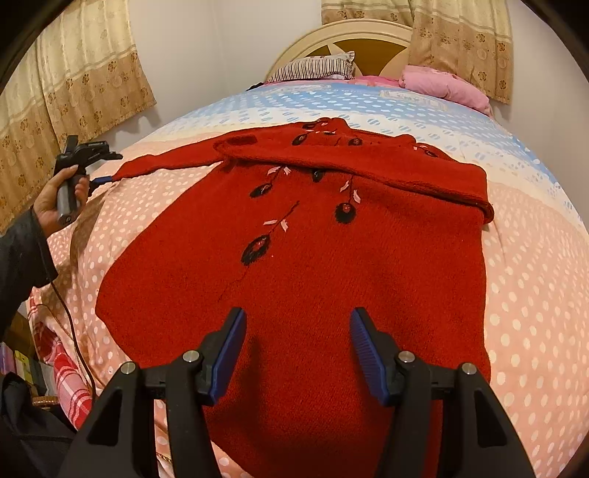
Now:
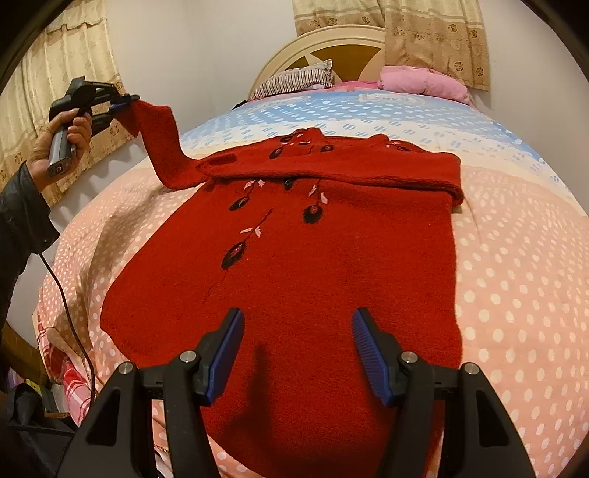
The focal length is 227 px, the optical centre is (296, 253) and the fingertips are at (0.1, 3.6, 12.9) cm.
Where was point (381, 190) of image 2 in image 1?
[415, 196]
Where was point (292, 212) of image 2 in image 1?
[321, 208]
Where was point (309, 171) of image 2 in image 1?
[339, 165]
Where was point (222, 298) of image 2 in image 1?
[241, 298]
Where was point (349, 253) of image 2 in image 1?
[380, 261]
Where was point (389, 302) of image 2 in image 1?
[418, 319]
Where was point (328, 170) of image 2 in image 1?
[359, 167]
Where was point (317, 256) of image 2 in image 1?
[350, 261]
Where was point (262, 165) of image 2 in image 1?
[286, 151]
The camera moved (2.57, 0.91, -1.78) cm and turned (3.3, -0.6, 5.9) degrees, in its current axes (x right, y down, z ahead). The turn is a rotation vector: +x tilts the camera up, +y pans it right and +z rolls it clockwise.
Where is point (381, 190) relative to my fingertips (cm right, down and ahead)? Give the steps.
In image 1: (415, 196)
Lens distortion: too large to triangulate
Depth ~ 21.2 cm
Right of the camera ~ 8.6 cm
Down from the camera ~ -6.4 cm
Offset = (right, down, depth) - fingertips = (8.6, -6.4, 21.2) - (0.1, 3.6, 12.9) = (8.5, -10.0, 8.3) cm
Between the fingers? no
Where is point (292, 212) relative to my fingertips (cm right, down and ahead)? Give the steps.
In image 1: (321, 208)
Lens distortion: small
Without the rotation = (321, 208) rotated by (-3.3, 0.6, -5.9) degrees = (319, 219)
Disparity in x = 319 - 292 = 27 px
Pixels from centre = 319 - 296 = 23 px
Depth = (focal length * move right - pixels from centre * move ahead) / disparity = (227 * 2.57 - 23 * (-1.78)) / 27 = (583.39 - (-40.94)) / 27 = 624.33 / 27 = 23.1 cm
Right of the camera = (x - centre x) * depth / focal length = (292 - 296) * 23.1 / 227 = -0.4 cm
Down from the camera = (y - centre y) * depth / focal length = (212 - 253) * 23.1 / 227 = -4.2 cm
Offset = (right, down, depth) - fingertips = (-0.4, -4.2, 23.1) - (0.1, 3.6, 12.9) = (-0.5, -7.8, 10.2) cm
Between the fingers? no
